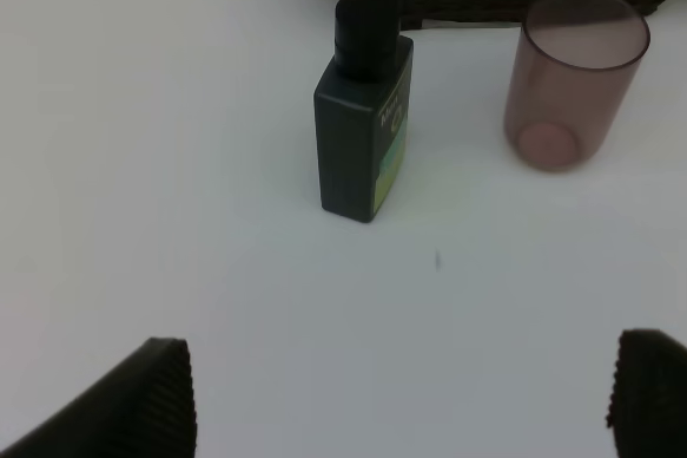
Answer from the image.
- How far in front of the end effector tip, along its axis, is the mauve cup? Give it in m.
- 0.313 m
- Say whether the arm needs to shift left or right to align with the mauve cup.
- right
- Looking down from my wrist, is the bottle at column 365, row 84 off to my left?
- yep
- Find the distance between the bottle at column 365, row 84 and the camera. Give it in m.
- 0.347 m
